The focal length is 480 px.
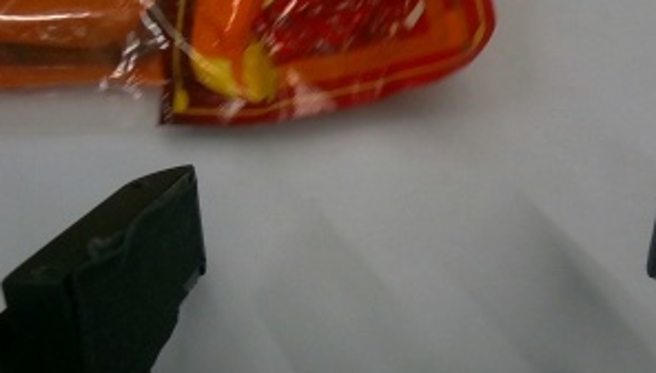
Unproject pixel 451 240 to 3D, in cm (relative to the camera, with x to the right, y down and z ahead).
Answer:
(3.1, 1.4, 12.0)

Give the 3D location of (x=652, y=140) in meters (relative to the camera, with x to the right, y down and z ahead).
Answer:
(0.091, -0.012, 0.124)

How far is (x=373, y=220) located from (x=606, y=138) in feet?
0.23

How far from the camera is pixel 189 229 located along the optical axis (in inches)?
3.47

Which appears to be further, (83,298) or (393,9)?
(393,9)

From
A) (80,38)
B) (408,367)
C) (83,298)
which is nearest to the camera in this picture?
(83,298)

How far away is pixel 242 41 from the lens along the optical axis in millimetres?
131

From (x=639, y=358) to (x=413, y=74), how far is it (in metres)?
0.09

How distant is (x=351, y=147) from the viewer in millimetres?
133

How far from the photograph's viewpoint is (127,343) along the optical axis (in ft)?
0.23

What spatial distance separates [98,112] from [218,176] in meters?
0.04

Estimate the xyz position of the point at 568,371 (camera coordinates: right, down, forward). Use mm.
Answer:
(55, 42, 107)

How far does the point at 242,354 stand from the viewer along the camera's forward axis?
114 mm

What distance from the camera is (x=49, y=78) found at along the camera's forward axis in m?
0.13

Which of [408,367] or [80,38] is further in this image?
[80,38]

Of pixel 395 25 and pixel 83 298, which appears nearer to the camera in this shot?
pixel 83 298

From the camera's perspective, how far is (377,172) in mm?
129

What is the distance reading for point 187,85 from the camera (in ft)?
0.43

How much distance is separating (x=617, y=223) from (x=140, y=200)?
11.1 cm

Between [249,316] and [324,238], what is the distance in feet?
0.08

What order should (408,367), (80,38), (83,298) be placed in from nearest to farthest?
(83,298), (408,367), (80,38)

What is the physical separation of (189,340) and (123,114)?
6.6cm

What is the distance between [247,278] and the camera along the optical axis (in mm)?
121
